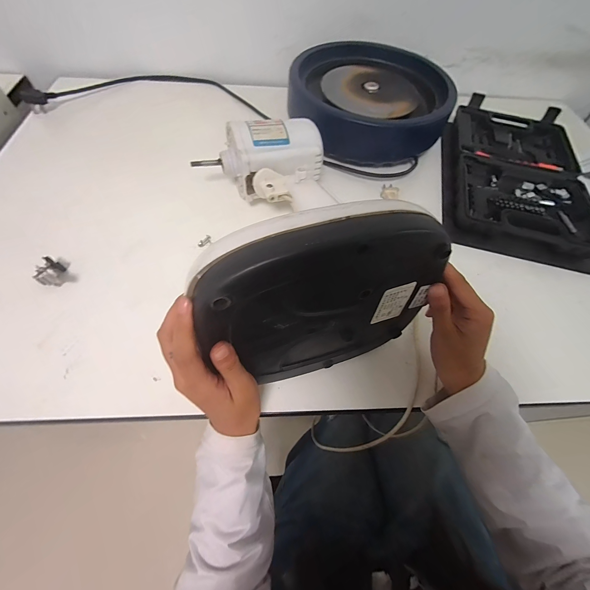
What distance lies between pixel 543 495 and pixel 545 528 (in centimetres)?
2.6

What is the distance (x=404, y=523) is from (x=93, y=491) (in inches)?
49.90

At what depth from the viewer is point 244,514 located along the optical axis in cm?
25.0

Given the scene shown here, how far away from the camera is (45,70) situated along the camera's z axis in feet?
1.99

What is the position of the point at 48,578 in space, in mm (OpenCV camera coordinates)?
(-836, 963, 927)

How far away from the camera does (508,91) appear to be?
0.70m

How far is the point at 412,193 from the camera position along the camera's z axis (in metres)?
0.52

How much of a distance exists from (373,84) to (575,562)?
27.05 inches

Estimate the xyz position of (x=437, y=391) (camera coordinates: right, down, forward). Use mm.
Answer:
(157, 107, 302)

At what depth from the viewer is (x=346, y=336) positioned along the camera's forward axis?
0.903ft

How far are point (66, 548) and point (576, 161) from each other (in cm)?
183.1

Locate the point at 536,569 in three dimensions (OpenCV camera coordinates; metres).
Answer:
(0.226, 0.258, 0.256)

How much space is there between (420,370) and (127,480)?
1.40 meters

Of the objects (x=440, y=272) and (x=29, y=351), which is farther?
(x=29, y=351)

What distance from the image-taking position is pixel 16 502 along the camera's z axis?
0.91 metres

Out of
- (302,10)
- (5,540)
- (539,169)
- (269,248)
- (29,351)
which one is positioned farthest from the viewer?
(5,540)

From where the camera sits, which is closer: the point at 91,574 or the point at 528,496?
the point at 528,496

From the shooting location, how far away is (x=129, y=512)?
113.4cm

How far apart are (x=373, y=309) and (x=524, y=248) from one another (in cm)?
33.0

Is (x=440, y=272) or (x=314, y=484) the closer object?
(x=440, y=272)

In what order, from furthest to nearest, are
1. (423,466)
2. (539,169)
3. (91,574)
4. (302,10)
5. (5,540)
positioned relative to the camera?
(91,574) → (5,540) → (302,10) → (539,169) → (423,466)

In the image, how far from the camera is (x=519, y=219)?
0.41m

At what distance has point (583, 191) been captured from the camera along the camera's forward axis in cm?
45.4
